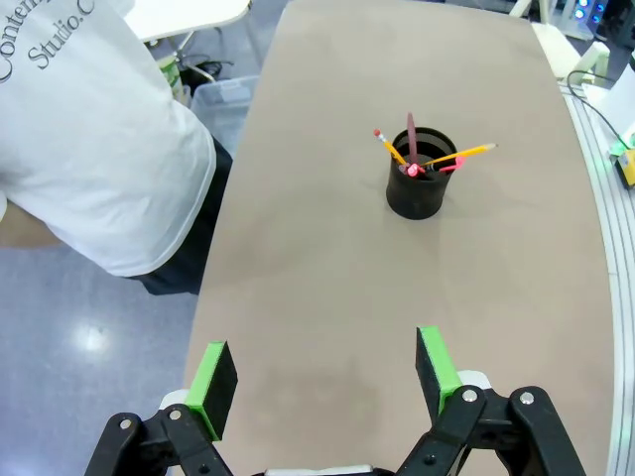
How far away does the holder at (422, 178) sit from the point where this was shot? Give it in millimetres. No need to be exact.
Roughly 410 mm from the viewpoint.

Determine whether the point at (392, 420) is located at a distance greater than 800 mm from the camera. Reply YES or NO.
NO

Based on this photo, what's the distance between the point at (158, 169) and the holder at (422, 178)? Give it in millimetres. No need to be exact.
Estimated: 407 mm.

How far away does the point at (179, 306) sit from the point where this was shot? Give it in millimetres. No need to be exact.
Looks like 1483 mm.

